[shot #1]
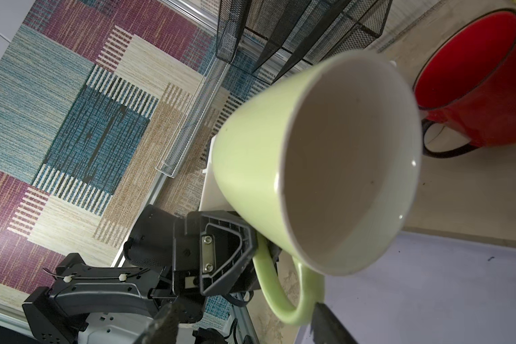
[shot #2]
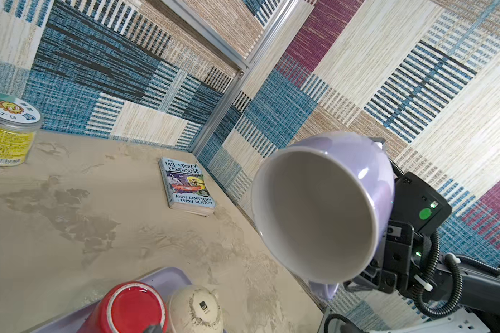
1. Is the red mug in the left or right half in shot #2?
Left
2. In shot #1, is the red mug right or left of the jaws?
Right
